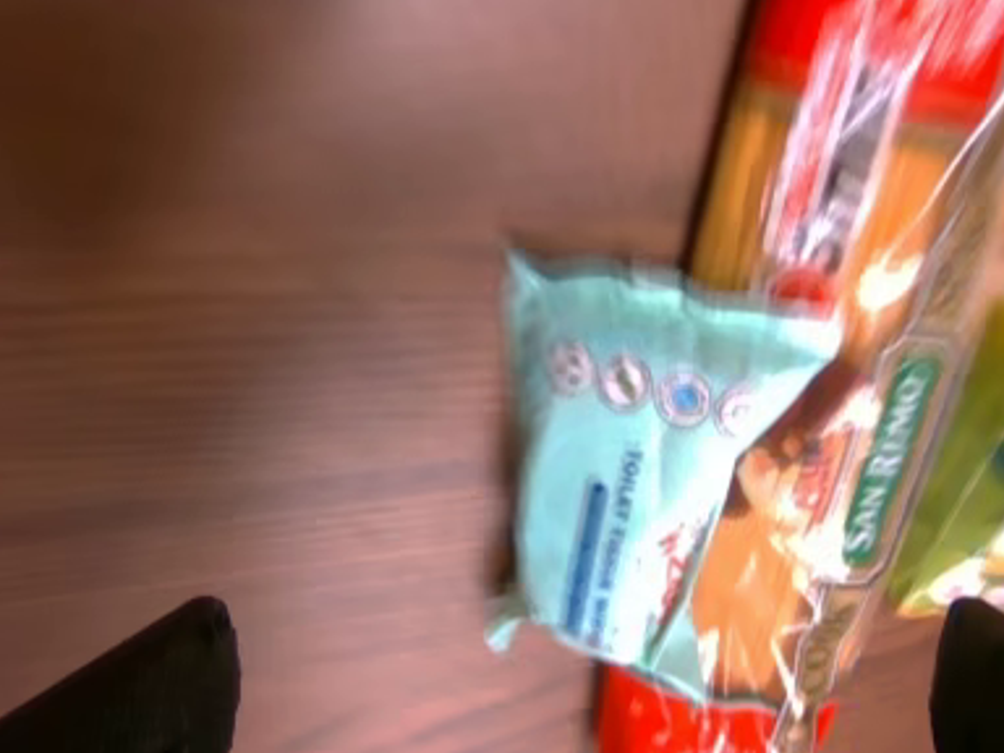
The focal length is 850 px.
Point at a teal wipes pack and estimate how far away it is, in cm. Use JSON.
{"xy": [657, 369], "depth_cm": 21.2}
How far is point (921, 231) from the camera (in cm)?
21.0
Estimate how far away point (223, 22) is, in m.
0.19
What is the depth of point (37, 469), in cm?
21.8
